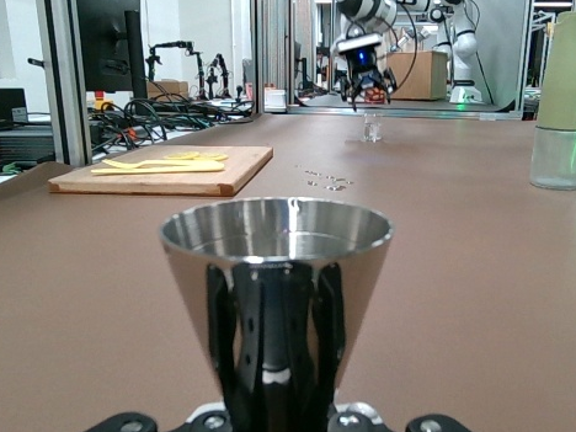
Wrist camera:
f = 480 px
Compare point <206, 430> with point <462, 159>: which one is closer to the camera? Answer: point <206, 430>
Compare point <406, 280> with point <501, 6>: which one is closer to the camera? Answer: point <406, 280>
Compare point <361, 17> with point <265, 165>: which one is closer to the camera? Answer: point <265, 165>
